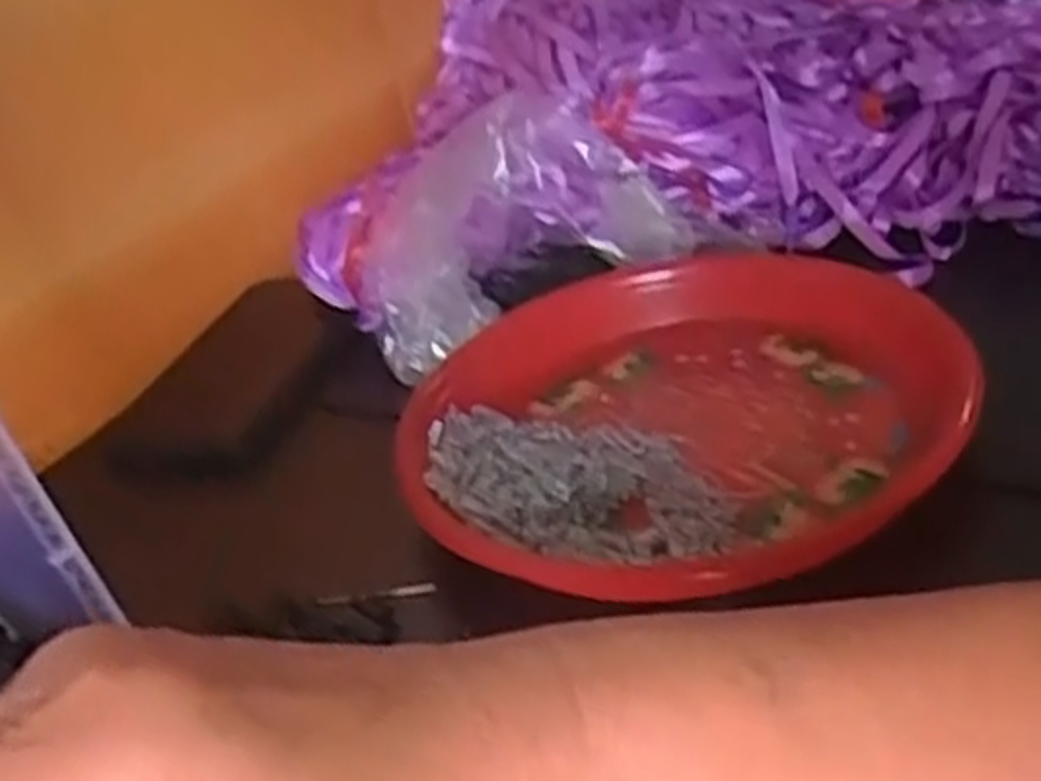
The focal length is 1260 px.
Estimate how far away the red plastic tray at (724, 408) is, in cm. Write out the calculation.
Opposite edges: (400, 480), (984, 379)
Actual size ≈ 25.7 cm
Apparent size = √((984 − 400)² + (480 − 379)²) = 593 px
Depth = focal length × actual size ÷ apparent size = 1260 × 25.7 ÷ 593 = 54.6 cm
